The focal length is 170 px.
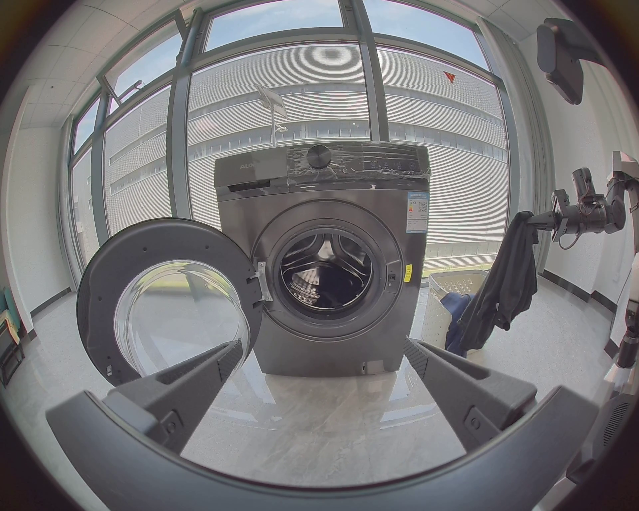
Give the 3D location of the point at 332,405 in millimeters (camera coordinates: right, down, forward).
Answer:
(49, 560, 518)

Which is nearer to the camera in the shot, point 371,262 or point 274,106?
point 371,262

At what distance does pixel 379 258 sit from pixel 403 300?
6.42 inches

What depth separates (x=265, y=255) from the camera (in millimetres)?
484

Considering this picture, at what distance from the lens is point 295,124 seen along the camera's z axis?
39.66 inches

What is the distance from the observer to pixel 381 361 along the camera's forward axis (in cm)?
58.9

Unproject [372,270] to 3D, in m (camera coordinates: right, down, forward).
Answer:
(0.157, 0.045, 0.496)

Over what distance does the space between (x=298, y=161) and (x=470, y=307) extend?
1.920 ft

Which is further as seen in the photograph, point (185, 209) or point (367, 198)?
point (185, 209)

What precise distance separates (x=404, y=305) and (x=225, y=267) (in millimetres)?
527

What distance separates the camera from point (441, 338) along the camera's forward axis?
0.597 meters

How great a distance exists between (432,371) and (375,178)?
420 millimetres

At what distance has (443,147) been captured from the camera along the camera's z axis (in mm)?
1013

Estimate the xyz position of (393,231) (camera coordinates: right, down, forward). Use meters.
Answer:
(0.198, -0.064, 0.438)

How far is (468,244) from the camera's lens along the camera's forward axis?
4.136ft

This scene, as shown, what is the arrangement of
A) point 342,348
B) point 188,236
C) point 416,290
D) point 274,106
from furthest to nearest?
point 274,106, point 342,348, point 416,290, point 188,236

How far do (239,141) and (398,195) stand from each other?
1.210 meters

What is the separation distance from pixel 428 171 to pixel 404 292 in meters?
0.353

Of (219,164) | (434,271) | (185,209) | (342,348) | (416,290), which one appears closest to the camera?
(219,164)

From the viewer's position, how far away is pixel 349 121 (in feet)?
3.252

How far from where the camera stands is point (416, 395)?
49.7 cm

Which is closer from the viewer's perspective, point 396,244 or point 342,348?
point 396,244

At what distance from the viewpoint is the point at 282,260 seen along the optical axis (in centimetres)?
49.5
